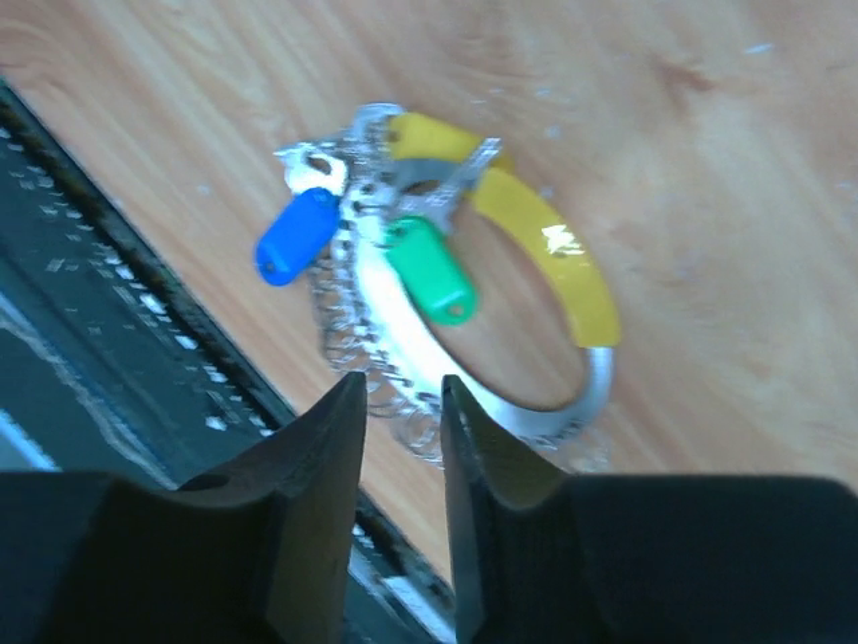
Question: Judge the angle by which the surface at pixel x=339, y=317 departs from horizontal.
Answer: 4 deg

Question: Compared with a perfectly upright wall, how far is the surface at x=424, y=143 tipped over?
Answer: 86 deg

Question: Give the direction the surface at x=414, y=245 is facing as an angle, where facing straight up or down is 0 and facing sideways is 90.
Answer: 1 deg

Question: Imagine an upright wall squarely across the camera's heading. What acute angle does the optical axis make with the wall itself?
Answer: 21 deg

